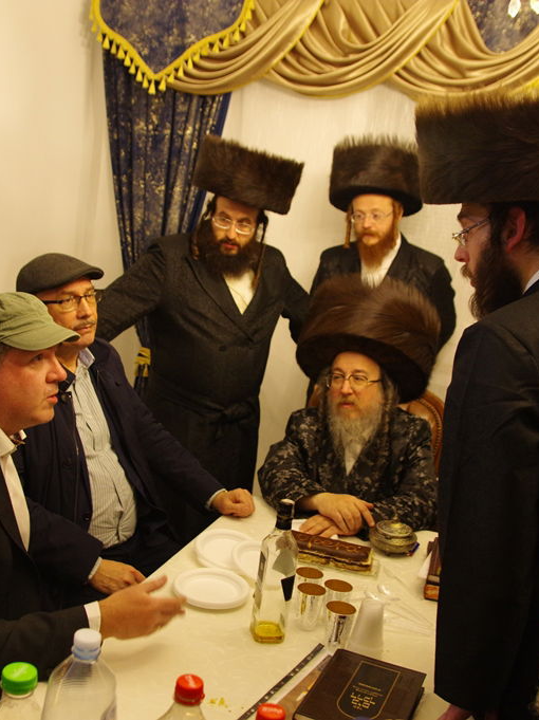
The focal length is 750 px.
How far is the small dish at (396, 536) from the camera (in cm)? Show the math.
Opposite edges: (368, 538), (417, 538)
Actual size ≈ 13.0 cm
Size in pixels = 417 − 368 = 49 px
Distance = focal length × actual size / size in pixels = 750 × 13.0 / 49 = 199.0 cm
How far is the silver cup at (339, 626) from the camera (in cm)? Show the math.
Opposite edges: (335, 600), (335, 650)
Actual size ≈ 9.9 cm
Size in pixels = 650 − 600 = 50 px
Distance = focal length × actual size / size in pixels = 750 × 9.9 / 50 = 148.5 cm
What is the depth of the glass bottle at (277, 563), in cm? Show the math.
Opposite edges: (287, 499), (267, 644)
Actual size ≈ 28.6 cm
Size in pixels = √((287 − 267)² + (644 − 499)²) = 146 px
Distance = focal length × actual size / size in pixels = 750 × 28.6 / 146 = 146.9 cm
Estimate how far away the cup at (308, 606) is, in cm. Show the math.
Opposite edges: (311, 582), (309, 630)
Actual size ≈ 10.1 cm
Size in pixels = √((311 − 309)² + (630 − 582)²) = 48 px
Distance = focal length × actual size / size in pixels = 750 × 10.1 / 48 = 157.8 cm
